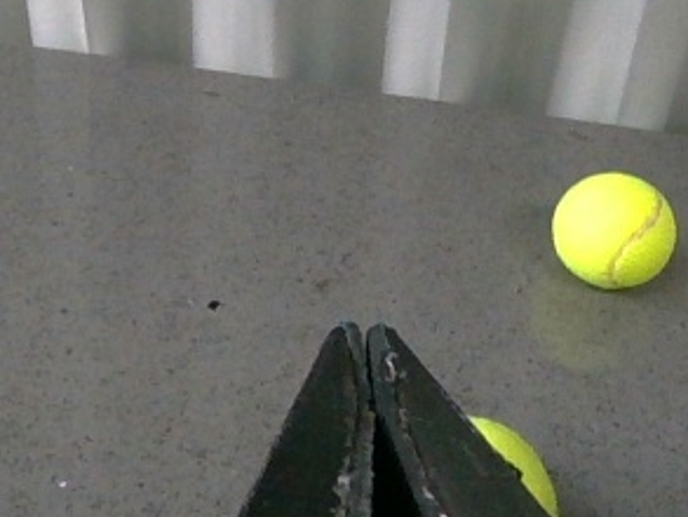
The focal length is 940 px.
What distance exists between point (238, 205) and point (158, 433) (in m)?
0.198

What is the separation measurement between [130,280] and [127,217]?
6.4 centimetres

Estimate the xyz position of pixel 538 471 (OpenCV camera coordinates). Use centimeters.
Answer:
(7.7, 8.4, 39.1)

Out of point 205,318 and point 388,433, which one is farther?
point 205,318

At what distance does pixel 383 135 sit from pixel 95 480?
363 millimetres

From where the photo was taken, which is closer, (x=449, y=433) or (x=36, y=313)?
(x=449, y=433)

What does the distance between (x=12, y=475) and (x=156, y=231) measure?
19.7 cm

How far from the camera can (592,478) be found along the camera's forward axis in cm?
45.3

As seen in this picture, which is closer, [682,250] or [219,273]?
[219,273]

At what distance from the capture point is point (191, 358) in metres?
0.490

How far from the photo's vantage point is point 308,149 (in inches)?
26.49

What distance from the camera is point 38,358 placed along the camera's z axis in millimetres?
479

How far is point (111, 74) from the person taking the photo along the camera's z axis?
744mm

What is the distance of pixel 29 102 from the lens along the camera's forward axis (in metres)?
0.694

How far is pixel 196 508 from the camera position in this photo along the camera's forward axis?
16.34 inches

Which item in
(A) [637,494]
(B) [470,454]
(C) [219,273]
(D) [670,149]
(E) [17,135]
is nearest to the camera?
(B) [470,454]

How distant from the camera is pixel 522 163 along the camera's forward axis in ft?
2.237

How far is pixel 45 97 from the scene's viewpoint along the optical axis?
2.305ft

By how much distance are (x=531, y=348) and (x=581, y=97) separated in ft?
0.925

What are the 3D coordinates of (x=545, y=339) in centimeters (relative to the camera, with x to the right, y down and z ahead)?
(10.9, 4.3, 52.8)

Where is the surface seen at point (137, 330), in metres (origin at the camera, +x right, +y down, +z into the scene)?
(-0.111, 0.038, 0.503)

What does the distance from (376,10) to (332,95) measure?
0.077 metres

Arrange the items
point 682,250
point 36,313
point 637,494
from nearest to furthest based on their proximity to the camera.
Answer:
point 637,494 < point 36,313 < point 682,250
